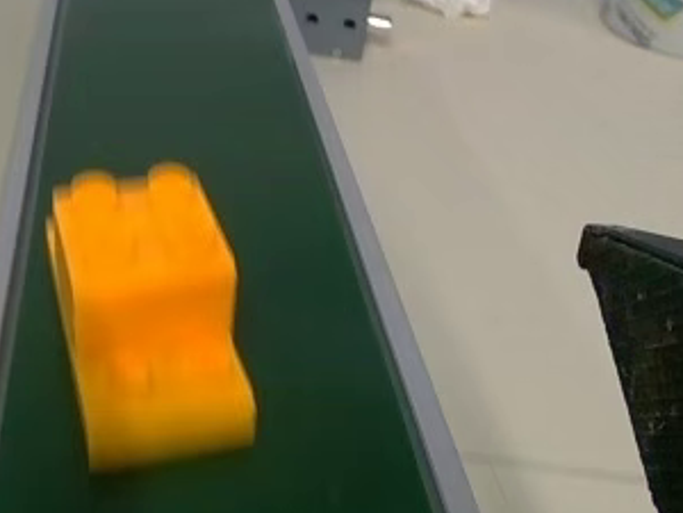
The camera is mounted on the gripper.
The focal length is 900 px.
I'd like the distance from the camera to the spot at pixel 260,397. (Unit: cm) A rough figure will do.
approx. 17 cm
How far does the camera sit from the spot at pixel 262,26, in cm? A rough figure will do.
approx. 31 cm
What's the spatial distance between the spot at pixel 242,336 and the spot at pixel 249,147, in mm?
approx. 77 mm
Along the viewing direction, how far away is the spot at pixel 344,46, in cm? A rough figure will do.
approx. 47 cm
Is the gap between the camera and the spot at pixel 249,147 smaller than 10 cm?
no
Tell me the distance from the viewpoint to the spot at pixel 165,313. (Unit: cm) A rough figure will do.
approx. 16 cm
